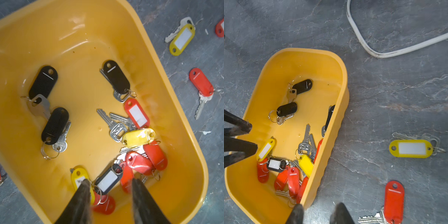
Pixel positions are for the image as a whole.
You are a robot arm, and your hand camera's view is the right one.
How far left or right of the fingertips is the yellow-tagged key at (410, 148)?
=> Right 11.8 cm
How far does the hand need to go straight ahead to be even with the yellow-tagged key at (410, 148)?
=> Approximately 9.3 cm
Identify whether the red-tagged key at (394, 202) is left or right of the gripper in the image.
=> Right
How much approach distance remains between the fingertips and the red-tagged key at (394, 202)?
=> Approximately 6.0 cm
